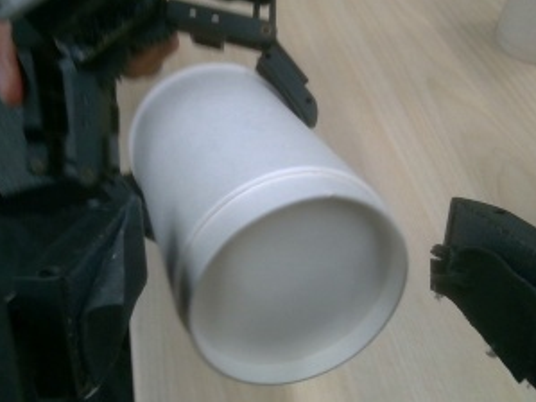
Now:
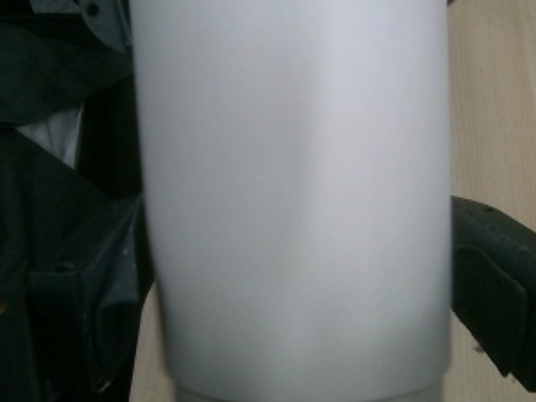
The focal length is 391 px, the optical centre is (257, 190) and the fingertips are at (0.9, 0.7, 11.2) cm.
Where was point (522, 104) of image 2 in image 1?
[390, 159]
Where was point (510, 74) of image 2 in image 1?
[374, 140]
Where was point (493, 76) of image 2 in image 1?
[362, 145]
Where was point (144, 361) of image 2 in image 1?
out of view
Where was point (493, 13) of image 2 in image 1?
[348, 100]
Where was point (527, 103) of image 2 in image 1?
[393, 156]
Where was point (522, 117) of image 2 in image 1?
[393, 168]
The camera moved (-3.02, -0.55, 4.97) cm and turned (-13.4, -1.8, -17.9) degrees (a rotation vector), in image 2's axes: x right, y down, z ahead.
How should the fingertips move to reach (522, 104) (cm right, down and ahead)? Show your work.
In image 1: (390, 159)
Lens distortion: small
Without the rotation = (390, 159) rotated by (13.4, 1.8, 17.9) degrees = (426, 112)
Parallax in x = 426 − 522 = -96 px
Pixels from centre = 426 − 257 = 169 px
Depth = (focal length × move right − pixels from centre × move ahead) ÷ parallax = (391 × (-3.02) − 169 × 4.97) ÷ (-96) = (-1180.82 − 839.93) ÷ (-96) = -2020.75 ÷ (-96) = 21.0 cm
Right of the camera ≈ 14.4 cm
Down from the camera ≈ -4.6 cm
From the fingertips = (right, down, depth) − fingertips = (14.4, -4.6, 21.0) − (0.9, 0.7, 11.2) = (13.5, -5.3, 9.8) cm
Would closing now pinch that exact spot? no
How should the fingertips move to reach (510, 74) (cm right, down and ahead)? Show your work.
In image 1: (374, 140)
Lens distortion: small
Without the rotation = (374, 140) rotated by (13.4, 1.8, 17.9) degrees = (418, 87)
Parallax in x = 418 − 510 = -92 px
Pixels from centre = 418 − 257 = 161 px
Depth = (focal length × move right − pixels from centre × move ahead) ÷ parallax = (391 × (-3.02) − 161 × 4.97) ÷ (-92) = (-1180.82 − 800.17) ÷ (-92) = -1980.99 ÷ (-92) = 21.5 cm
Right of the camera = (x − centre x) × depth ÷ focal length = (510 − 257) × 21.5 ÷ 391 = 13.9 cm
Down from the camera = (y − centre y) × depth ÷ focal length = (74 − 190) × 21.5 ÷ 391 = -6.4 cm
From the fingertips = (right, down, depth) − fingertips = (13.9, -6.4, 21.5) − (0.9, 0.7, 11.2) = (13.0, -7.1, 10.3) cm
Would closing now pinch that exact spot? no
